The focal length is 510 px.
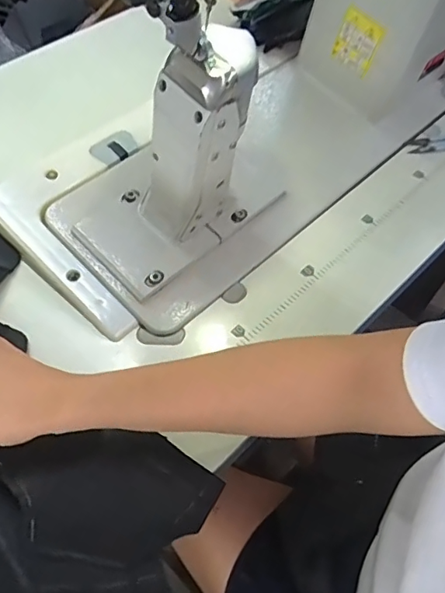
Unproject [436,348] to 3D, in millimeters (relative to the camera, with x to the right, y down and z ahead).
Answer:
(127, 31, 297)

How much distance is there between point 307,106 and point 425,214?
0.610ft

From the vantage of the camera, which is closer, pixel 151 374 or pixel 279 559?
pixel 151 374

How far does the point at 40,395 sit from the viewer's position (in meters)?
0.322

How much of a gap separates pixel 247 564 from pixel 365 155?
0.467 m

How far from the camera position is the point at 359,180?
57.1cm

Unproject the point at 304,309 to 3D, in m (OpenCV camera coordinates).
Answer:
(0.076, 0.012, 0.474)

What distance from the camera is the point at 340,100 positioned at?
0.608m

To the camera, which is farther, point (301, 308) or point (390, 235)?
point (390, 235)

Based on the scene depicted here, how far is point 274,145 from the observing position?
578 millimetres

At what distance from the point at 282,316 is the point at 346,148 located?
0.238m

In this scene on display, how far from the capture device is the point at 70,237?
1.625ft

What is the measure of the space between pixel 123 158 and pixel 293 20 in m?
0.284

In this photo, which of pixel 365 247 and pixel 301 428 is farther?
pixel 365 247

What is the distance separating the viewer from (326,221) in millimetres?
529

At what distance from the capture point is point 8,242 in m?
0.504

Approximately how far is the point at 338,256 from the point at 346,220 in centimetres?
4.8

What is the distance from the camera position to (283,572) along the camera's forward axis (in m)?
0.470

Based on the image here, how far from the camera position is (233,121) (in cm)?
40.5

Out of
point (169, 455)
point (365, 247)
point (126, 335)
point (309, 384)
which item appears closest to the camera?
point (309, 384)

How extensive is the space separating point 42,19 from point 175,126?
619 mm

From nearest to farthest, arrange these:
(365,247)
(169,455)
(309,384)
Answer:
(309,384) → (169,455) → (365,247)

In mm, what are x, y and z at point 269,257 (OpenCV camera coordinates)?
(47, -38, 504)
